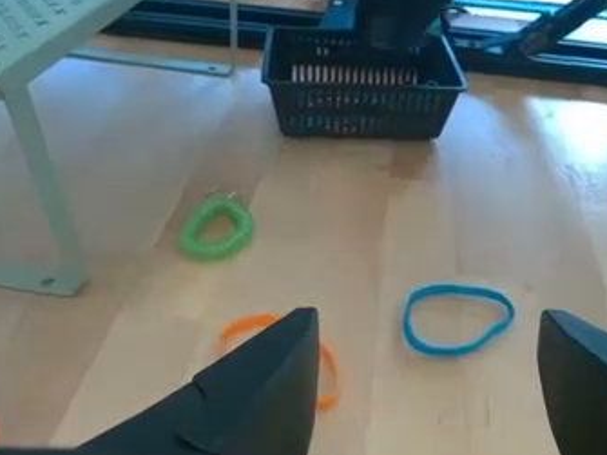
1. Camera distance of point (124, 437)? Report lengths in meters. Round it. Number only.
0.06
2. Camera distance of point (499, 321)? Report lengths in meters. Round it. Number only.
0.33
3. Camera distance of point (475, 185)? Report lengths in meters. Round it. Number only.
0.43
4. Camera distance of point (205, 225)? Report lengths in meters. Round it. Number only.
0.39
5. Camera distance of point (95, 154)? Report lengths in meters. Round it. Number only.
0.45
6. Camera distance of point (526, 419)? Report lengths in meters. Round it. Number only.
0.28
